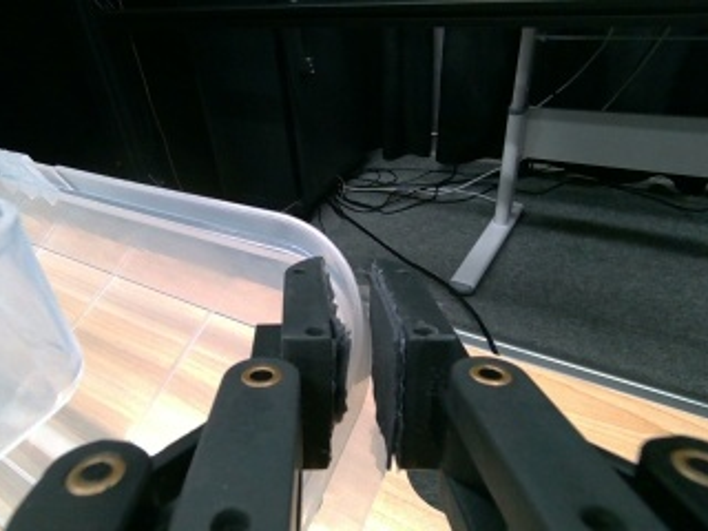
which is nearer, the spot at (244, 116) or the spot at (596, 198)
The closer one is the spot at (244, 116).
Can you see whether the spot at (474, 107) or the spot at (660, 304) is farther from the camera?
Looks like the spot at (474, 107).
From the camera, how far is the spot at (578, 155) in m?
I'd say 1.40 metres.
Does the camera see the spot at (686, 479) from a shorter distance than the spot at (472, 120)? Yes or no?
yes
